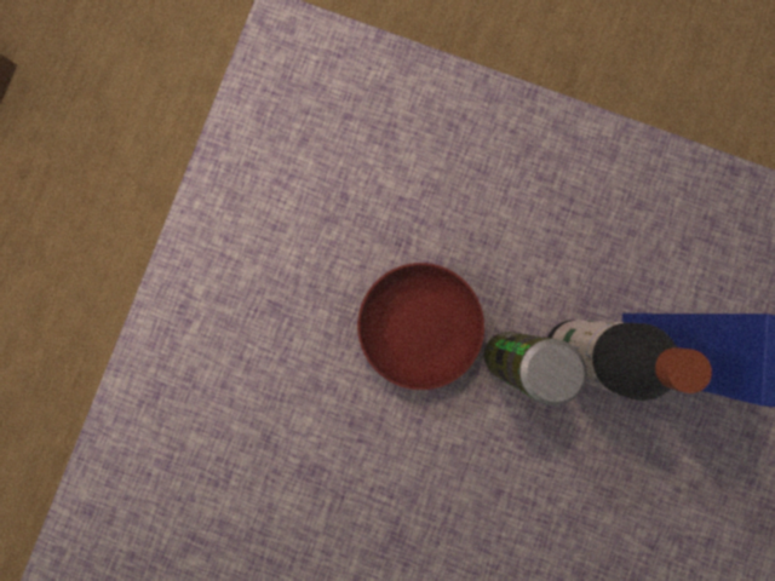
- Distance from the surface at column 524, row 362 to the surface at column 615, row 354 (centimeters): 7.2
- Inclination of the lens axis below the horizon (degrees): 87
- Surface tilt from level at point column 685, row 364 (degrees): 0
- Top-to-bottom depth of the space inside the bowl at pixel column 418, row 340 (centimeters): 3.4
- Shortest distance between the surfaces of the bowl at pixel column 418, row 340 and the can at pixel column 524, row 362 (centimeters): 1.3
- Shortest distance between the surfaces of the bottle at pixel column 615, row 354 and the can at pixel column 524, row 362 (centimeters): 1.7
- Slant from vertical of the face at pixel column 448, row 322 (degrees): 88
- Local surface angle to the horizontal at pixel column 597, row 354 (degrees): 89
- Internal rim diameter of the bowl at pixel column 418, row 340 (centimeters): 12.4
